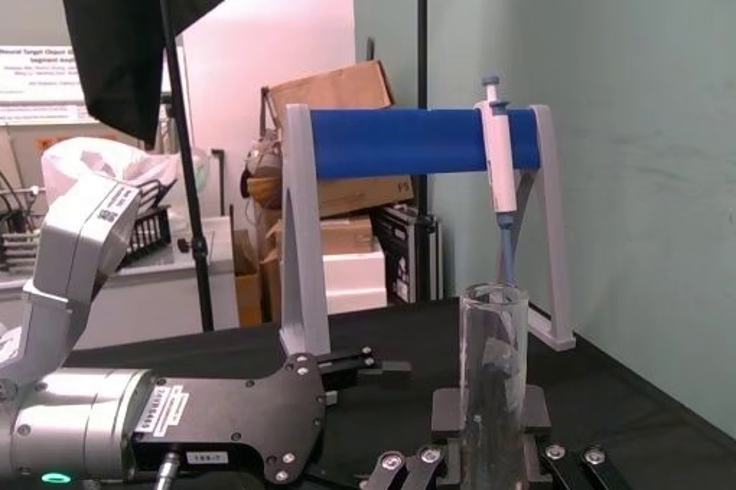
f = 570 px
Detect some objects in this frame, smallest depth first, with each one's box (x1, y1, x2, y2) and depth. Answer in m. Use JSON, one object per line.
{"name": "white and blue pipette", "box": [475, 76, 517, 285], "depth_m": 0.599}
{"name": "black basket", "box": [120, 206, 172, 268], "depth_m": 1.190}
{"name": "white plastic bag", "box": [42, 137, 208, 205], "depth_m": 1.214}
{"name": "white box", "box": [323, 241, 385, 295], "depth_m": 1.694}
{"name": "white box", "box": [326, 287, 387, 316], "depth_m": 1.712}
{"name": "black metal case", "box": [371, 205, 444, 304], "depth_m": 1.718}
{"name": "cardboard box", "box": [320, 216, 374, 255], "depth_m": 1.742}
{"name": "cardboard box", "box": [270, 61, 413, 218], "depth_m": 1.746}
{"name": "cardboard box", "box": [266, 220, 283, 254], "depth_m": 1.767}
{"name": "cardboard box", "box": [260, 249, 281, 323], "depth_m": 1.795}
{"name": "cardboard box", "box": [255, 206, 281, 261], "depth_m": 2.097}
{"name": "cardboard box", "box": [232, 231, 263, 327], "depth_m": 2.113}

